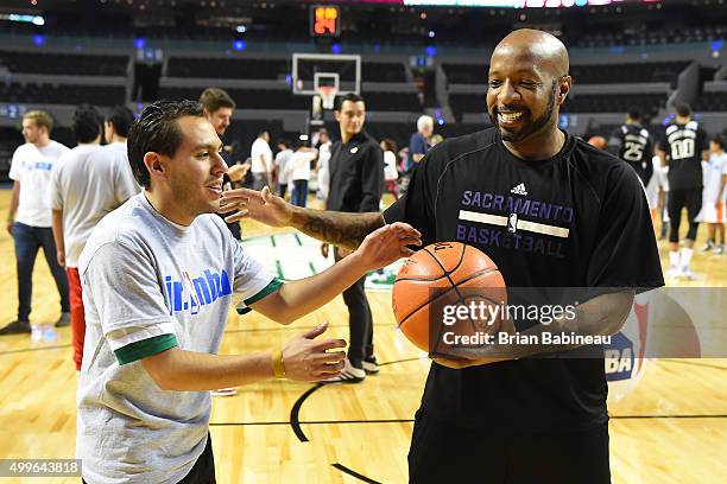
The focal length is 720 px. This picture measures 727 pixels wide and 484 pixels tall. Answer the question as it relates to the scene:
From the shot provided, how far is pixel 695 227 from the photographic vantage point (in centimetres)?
922

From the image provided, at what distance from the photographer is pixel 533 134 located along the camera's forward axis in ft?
6.94

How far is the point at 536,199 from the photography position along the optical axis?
6.91 feet

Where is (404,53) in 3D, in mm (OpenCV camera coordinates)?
(1761, -8093, 30781)

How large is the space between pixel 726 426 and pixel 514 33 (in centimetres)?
350

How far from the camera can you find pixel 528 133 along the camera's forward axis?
82.4 inches

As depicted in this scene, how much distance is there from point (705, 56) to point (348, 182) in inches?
1068

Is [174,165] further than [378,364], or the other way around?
[378,364]

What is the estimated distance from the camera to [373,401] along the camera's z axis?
4.87 metres

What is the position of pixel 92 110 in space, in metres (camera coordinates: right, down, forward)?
(-2.01, -0.97, 5.31)

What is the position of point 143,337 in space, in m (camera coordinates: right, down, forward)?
(-0.56, 0.24, 1.80)

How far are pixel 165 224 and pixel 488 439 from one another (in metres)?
1.13

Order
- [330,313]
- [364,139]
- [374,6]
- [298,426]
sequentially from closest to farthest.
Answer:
1. [298,426]
2. [364,139]
3. [330,313]
4. [374,6]

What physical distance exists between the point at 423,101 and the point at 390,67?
2106 millimetres

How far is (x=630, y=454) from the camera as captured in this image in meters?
4.07

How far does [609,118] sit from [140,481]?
2718cm

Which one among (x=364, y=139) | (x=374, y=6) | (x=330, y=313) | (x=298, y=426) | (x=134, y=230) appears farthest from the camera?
(x=374, y=6)

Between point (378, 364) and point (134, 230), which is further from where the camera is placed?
point (378, 364)

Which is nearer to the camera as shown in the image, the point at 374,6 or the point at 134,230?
the point at 134,230

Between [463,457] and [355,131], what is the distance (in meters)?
3.55

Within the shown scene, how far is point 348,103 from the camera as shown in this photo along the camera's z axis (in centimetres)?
529

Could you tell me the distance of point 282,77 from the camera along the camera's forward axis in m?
28.6

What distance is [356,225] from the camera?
2.62 meters
